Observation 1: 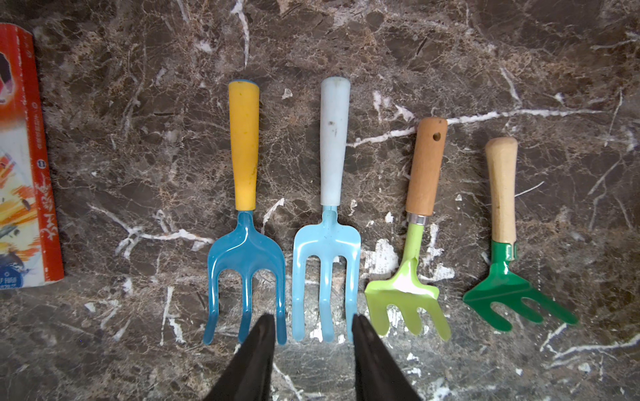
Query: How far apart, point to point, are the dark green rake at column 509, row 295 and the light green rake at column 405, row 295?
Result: Measured point to point, the dark green rake at column 509, row 295 and the light green rake at column 405, row 295 are 10 centimetres apart.
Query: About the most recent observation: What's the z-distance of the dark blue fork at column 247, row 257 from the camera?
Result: The estimated depth of the dark blue fork at column 247, row 257 from the camera is 20 centimetres.
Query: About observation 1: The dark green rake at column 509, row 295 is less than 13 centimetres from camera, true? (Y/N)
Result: N
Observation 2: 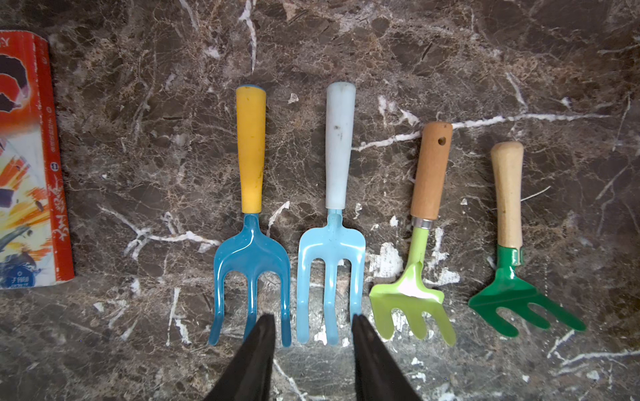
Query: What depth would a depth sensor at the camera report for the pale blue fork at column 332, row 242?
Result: The pale blue fork at column 332, row 242 is at a depth of 21 centimetres.
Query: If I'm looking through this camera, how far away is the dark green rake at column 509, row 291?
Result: From the viewpoint of this photo, the dark green rake at column 509, row 291 is 22 centimetres away.
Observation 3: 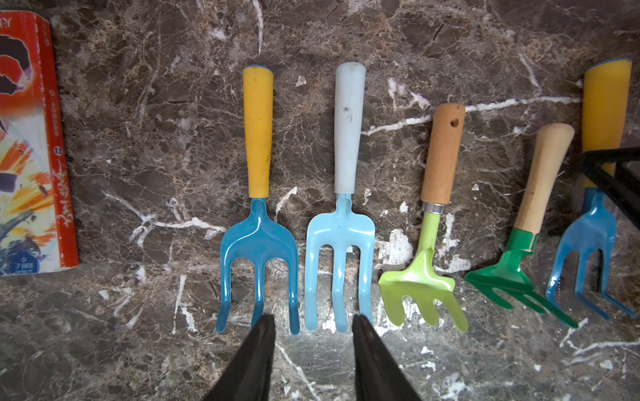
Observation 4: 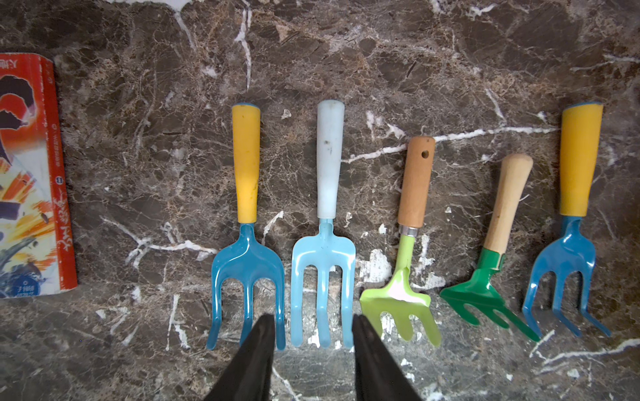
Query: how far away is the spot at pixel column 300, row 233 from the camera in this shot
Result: The camera depth at the spot at pixel column 300, row 233 is 23 centimetres.
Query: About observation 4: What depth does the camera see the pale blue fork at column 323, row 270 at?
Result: The range from the camera to the pale blue fork at column 323, row 270 is 22 centimetres.
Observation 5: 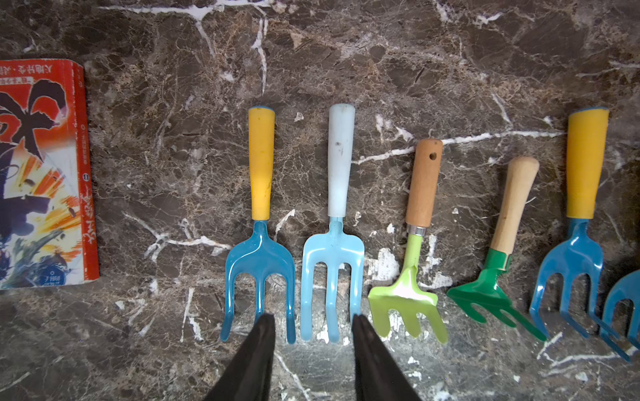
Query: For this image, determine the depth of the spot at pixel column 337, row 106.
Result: The camera's distance to the spot at pixel column 337, row 106 comes out to 21 centimetres.
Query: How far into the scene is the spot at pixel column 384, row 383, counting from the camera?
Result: The depth of the spot at pixel column 384, row 383 is 6 centimetres.
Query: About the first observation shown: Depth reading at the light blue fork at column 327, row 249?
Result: The camera depth at the light blue fork at column 327, row 249 is 21 centimetres.
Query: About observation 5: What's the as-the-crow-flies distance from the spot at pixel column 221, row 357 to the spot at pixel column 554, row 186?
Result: The vector from the spot at pixel column 221, row 357 to the spot at pixel column 554, row 186 has a length of 39 centimetres.
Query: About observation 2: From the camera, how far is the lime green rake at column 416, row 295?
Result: From where the picture was taken, the lime green rake at column 416, row 295 is about 22 centimetres away.
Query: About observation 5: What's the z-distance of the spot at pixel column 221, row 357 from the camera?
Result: Looking through the camera, the spot at pixel column 221, row 357 is about 24 centimetres away.
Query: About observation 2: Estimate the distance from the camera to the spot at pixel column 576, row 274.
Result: The range from the camera to the spot at pixel column 576, row 274 is 23 centimetres.
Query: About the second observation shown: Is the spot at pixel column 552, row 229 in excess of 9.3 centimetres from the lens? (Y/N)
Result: Y
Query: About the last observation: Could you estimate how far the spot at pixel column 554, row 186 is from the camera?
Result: From the lens, the spot at pixel column 554, row 186 is about 24 centimetres away.
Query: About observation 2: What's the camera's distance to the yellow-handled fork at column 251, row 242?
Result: From the lens, the yellow-handled fork at column 251, row 242 is about 20 centimetres away.
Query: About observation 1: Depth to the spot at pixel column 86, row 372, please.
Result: The depth of the spot at pixel column 86, row 372 is 21 centimetres.
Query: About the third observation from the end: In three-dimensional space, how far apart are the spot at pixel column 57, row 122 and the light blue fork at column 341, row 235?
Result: From the spot at pixel column 57, row 122 to the light blue fork at column 341, row 235 it is 27 centimetres.
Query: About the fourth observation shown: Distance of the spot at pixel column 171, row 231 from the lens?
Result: By my estimate, the spot at pixel column 171, row 231 is 22 centimetres from the camera.
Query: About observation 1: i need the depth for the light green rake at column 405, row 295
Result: Measured from the camera, the light green rake at column 405, row 295 is 22 centimetres away.
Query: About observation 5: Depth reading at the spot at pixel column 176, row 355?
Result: The range from the camera to the spot at pixel column 176, row 355 is 24 centimetres.
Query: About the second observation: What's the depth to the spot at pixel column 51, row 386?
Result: By my estimate, the spot at pixel column 51, row 386 is 22 centimetres from the camera.
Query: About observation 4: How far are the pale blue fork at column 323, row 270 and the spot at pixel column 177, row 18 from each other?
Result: The pale blue fork at column 323, row 270 and the spot at pixel column 177, row 18 are 27 centimetres apart.
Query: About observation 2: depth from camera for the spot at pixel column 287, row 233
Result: Relative to the camera, the spot at pixel column 287, row 233 sits at a depth of 22 centimetres.
